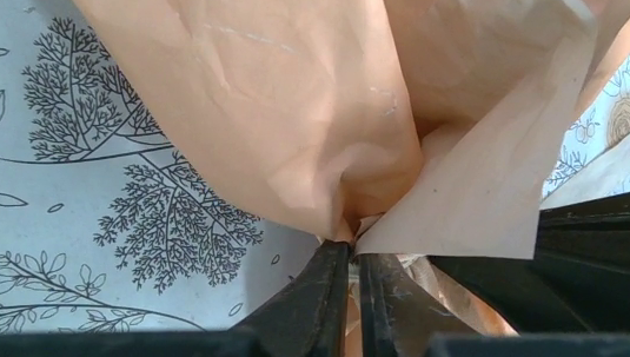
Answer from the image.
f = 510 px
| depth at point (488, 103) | 0.128 meters. |
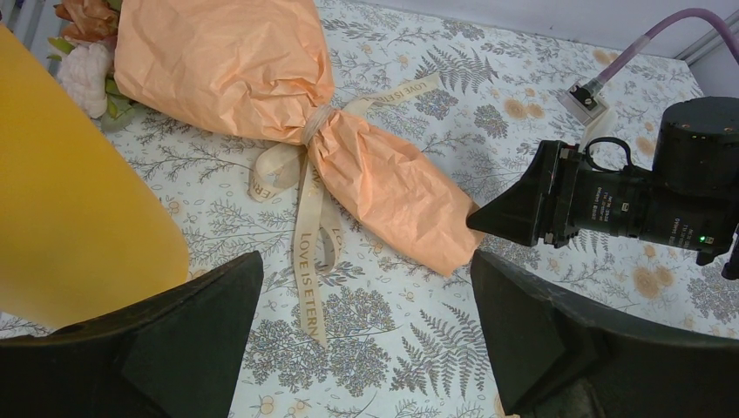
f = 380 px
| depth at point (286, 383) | 0.350 meters. |
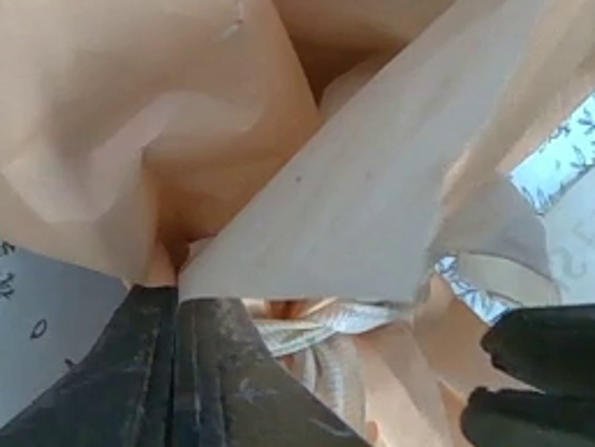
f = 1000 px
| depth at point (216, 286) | 0.131 meters. |
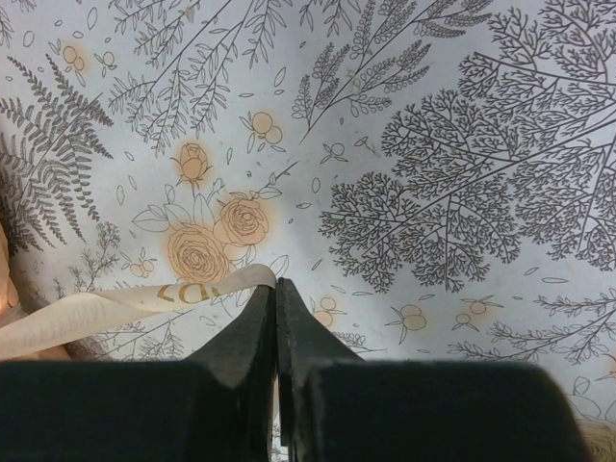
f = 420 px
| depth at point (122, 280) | 0.260 meters. |
